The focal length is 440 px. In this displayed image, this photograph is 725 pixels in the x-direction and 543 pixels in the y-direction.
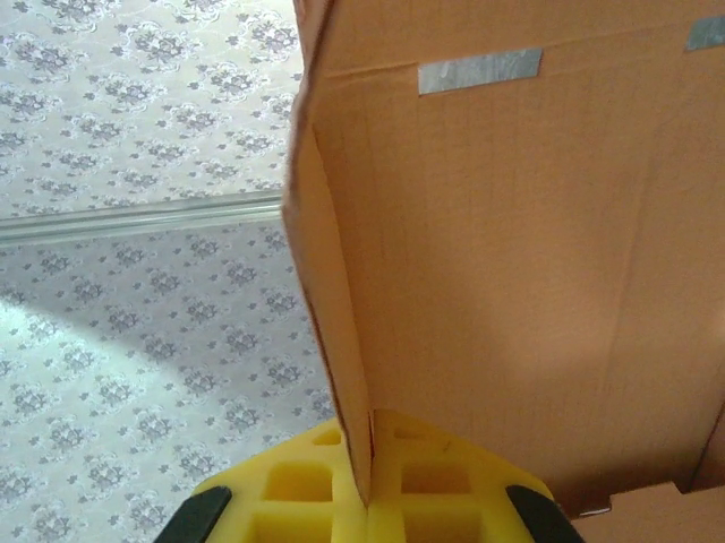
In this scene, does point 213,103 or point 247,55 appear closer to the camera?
point 247,55

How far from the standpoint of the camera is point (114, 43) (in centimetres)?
48.7

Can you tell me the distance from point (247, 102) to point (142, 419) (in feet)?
1.587

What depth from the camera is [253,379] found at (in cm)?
67.4

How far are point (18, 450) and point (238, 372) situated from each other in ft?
1.089

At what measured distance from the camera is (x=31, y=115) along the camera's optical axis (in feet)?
1.853

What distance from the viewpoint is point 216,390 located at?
66.9cm

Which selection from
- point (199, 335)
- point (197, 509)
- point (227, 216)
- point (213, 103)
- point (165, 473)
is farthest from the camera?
point (227, 216)

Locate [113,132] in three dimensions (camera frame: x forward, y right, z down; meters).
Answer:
(0.607, -0.346, -0.193)

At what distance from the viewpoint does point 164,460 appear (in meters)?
0.630

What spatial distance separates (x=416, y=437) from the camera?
3.15 inches

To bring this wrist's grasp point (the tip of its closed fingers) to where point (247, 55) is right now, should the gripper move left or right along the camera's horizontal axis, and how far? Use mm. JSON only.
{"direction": "left", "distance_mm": 139}

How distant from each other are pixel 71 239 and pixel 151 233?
0.467 feet

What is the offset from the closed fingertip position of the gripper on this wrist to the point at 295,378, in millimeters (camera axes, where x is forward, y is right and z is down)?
(580, -106, 127)

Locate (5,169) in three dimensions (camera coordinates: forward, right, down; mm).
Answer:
(646, -530, -152)

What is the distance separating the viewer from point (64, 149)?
625mm

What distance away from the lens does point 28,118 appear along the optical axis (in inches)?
22.37

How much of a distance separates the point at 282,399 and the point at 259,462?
0.620 meters

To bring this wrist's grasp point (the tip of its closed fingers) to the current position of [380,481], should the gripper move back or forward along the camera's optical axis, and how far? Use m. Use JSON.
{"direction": "back", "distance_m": 0.028}

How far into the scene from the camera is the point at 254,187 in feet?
2.488

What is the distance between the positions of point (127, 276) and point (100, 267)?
0.054 m

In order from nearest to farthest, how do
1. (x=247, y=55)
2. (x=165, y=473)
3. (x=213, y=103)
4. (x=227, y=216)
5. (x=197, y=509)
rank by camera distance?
1. (x=197, y=509)
2. (x=247, y=55)
3. (x=213, y=103)
4. (x=165, y=473)
5. (x=227, y=216)

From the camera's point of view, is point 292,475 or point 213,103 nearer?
point 292,475

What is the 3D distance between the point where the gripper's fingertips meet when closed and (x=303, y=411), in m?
0.593

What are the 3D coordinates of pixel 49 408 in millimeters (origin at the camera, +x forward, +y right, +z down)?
(664, -477, 208)

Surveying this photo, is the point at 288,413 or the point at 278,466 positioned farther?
the point at 288,413

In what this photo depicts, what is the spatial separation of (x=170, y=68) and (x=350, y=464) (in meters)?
0.580
